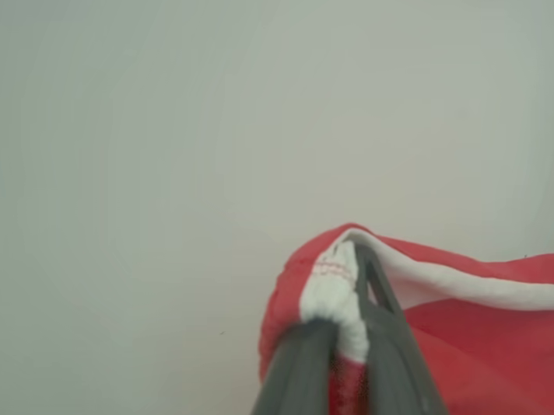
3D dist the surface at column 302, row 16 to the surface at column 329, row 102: 0.061m
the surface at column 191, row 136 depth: 0.255m
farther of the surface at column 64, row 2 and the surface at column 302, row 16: The surface at column 302, row 16
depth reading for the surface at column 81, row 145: 0.232m
